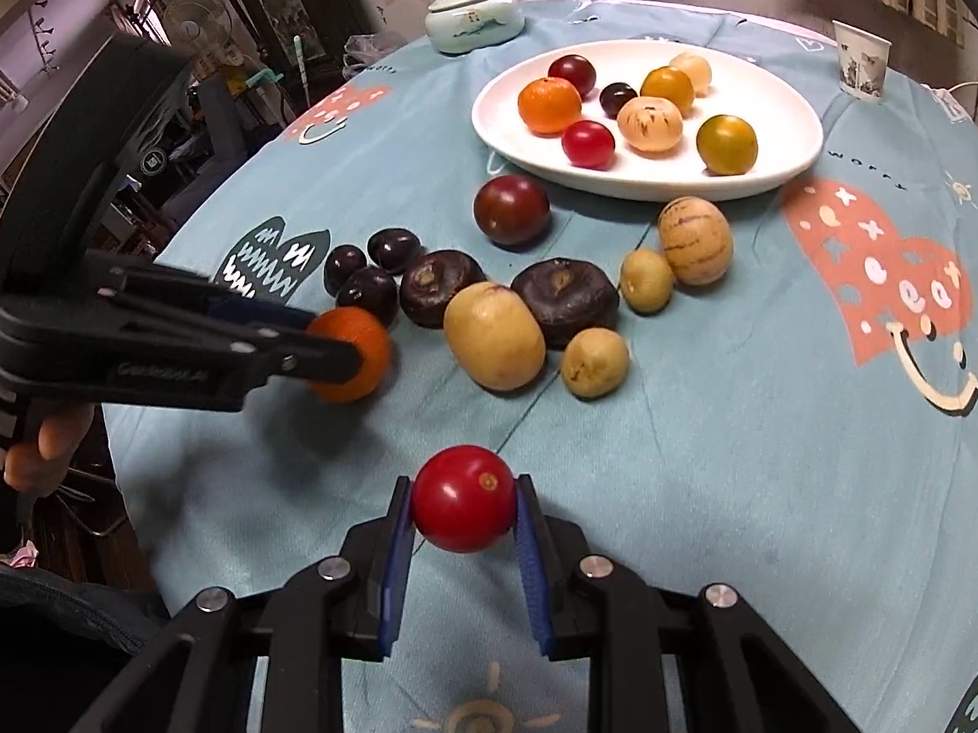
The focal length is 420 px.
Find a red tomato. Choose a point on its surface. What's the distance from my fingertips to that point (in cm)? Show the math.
Where the fingertips would meet: at (470, 498), depth ≈ 12.9 cm
Red tomato: at (464, 500), depth ≈ 10.5 cm
Forward = object depth - fingertip depth = 10.5 - 12.9 = -2.4 cm
Right of the fingertips ≈ -0.2 cm
Down from the fingertips ≈ -0.6 cm
Distance = sqrt(forward^2 + right^2 + down^2) = sqrt((-2.4)^2 + (-0.2)^2 + (-0.6)^2) = 2.5 cm
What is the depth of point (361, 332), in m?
0.180
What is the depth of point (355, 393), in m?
0.185
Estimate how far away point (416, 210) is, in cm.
26.5
